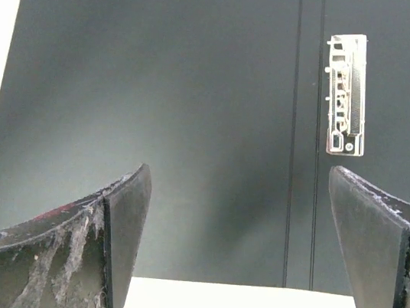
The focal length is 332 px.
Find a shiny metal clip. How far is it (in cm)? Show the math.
Location: (346, 94)
Opposite edges: (343, 155), (346, 34)
Span in pixels = sqrt((346 - 343)^2 + (155 - 34)^2) = 121 px
Physical span ≈ 9.8 cm
Distance from the camera = focal length * physical span / span in pixels = 332 * 9.8 / 121 = 26.9 cm
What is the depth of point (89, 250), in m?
0.088
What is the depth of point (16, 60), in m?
0.311
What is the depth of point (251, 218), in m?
0.255
